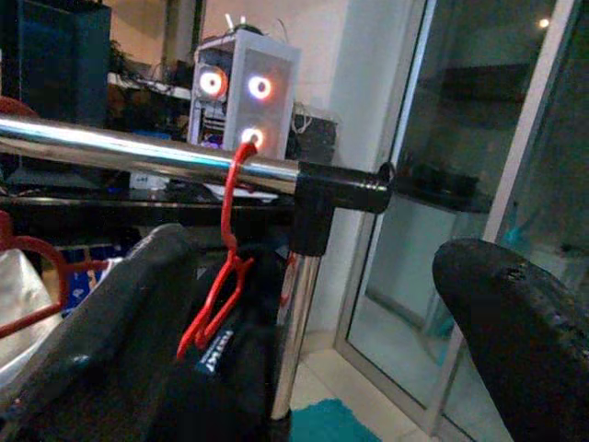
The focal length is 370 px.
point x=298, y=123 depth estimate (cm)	109.5
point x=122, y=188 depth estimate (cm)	93.2
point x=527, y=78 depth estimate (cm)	101.2
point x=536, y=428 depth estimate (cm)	6.8
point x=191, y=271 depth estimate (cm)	9.4
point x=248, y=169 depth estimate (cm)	20.9
